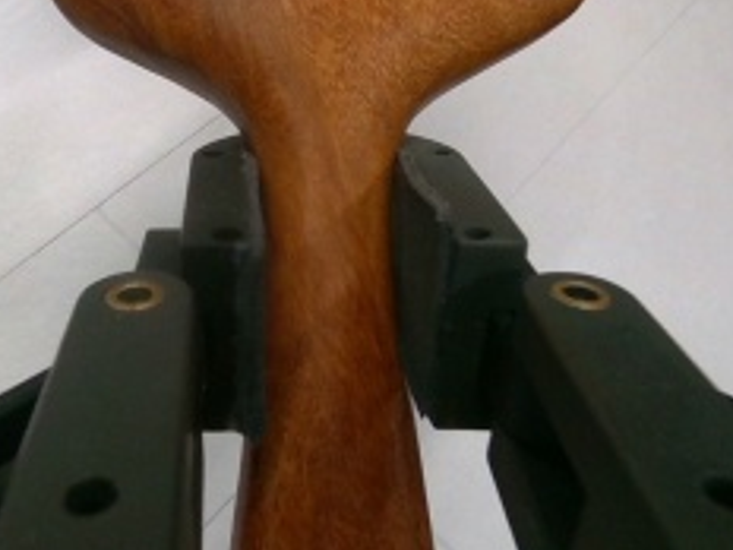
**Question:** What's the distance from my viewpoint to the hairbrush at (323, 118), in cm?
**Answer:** 9.0 cm

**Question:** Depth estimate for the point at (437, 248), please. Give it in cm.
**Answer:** 8.3 cm

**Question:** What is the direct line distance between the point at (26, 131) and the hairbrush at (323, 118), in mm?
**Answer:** 166 mm

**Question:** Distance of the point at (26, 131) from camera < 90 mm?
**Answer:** no

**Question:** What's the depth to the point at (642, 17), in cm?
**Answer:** 30.2 cm

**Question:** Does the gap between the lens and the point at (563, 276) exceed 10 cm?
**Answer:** no

